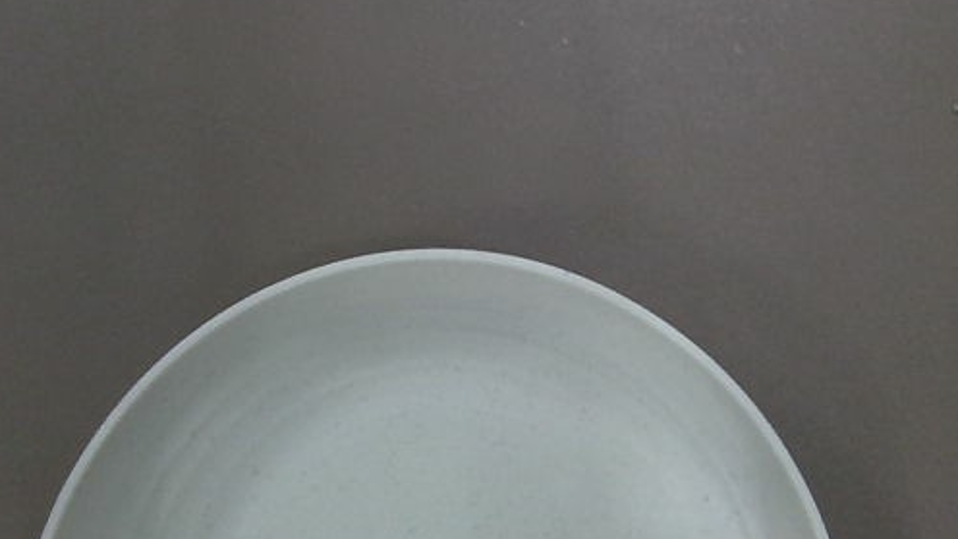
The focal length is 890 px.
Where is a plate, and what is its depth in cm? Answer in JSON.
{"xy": [412, 458], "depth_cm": 24.5}
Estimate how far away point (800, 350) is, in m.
0.26
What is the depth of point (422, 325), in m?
0.24
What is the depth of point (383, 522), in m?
0.24
